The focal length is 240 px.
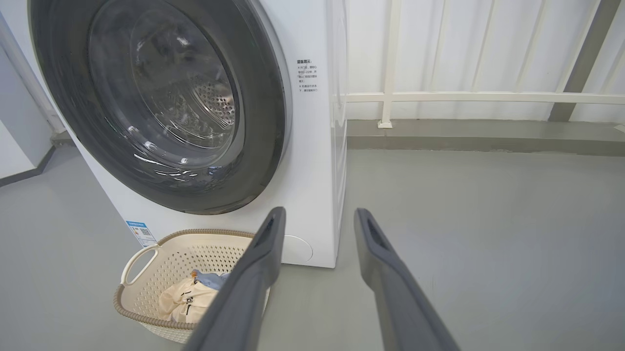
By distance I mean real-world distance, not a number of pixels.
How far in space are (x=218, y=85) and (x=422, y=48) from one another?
3.123ft

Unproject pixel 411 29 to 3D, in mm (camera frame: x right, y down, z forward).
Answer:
(419, -614, 988)

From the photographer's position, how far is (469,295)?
50.9 centimetres

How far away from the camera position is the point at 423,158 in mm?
1047

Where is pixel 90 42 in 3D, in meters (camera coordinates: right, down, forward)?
(-0.376, -0.227, 0.388)

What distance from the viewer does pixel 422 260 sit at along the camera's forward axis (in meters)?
0.597

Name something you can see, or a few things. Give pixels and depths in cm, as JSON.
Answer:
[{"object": "white railing", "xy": [489, 97], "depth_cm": 101.6}]

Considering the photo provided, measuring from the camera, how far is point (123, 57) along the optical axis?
42.5 cm

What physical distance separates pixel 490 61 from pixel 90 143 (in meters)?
1.364

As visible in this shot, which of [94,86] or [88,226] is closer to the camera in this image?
[94,86]

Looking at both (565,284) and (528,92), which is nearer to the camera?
(565,284)

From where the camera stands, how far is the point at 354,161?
1070 mm

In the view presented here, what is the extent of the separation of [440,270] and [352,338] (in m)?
0.268

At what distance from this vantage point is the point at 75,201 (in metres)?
0.966

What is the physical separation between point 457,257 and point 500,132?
0.757 metres

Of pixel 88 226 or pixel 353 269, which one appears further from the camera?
pixel 88 226

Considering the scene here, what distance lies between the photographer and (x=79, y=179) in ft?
3.742

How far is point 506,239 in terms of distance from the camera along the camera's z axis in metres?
0.629
